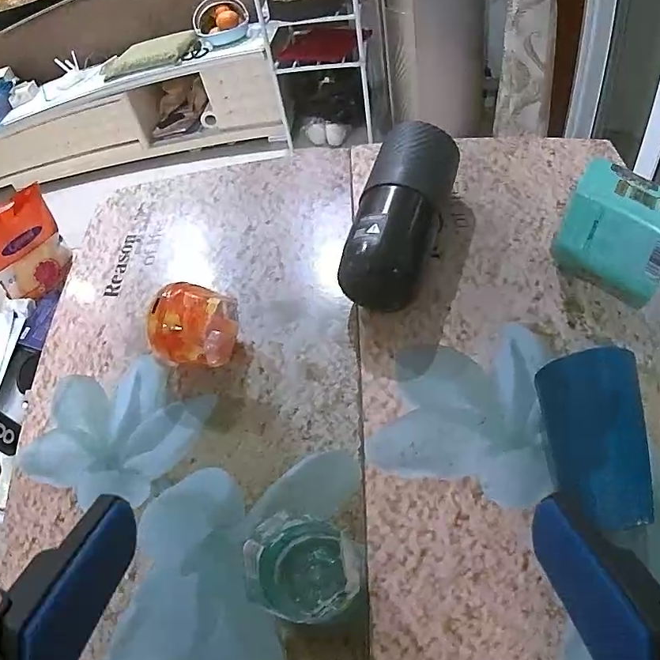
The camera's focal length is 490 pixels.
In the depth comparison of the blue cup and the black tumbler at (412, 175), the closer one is the blue cup.
